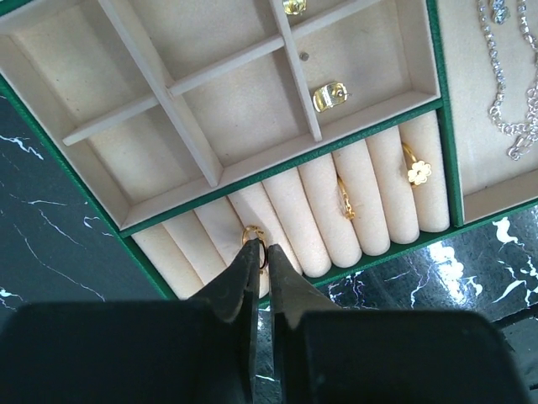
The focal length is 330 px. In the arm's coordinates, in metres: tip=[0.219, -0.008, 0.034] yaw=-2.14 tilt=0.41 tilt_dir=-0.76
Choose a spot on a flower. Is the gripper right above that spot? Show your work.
Flower: pixel (419, 172)
Going straight down, the gripper lands at: (262, 221)
Offset right in the image ≈ 0.064 m
Offset up in the image ≈ 0.035 m
Image right, in the arm's axes = (cos(yaw), sin(yaw)) = (cos(-2.14), sin(-2.14)) = (-0.539, -0.842)
Image up, in the arm's axes = (-sin(yaw), cos(yaw)) = (0.842, -0.539)
Move = offset right × image right + offset up × image up = 0.064 × (-0.539, -0.842) + 0.035 × (0.842, -0.539) = (-0.005, -0.073) m
New position = tip + move = (0.219, -0.008) + (-0.005, -0.073) = (0.214, -0.081) m
Length of the move = √((-0.005)² + (-0.073)²) = 0.073 m
Lined up (within 0.02 m)? 0.073 ≥ 0.02, so no
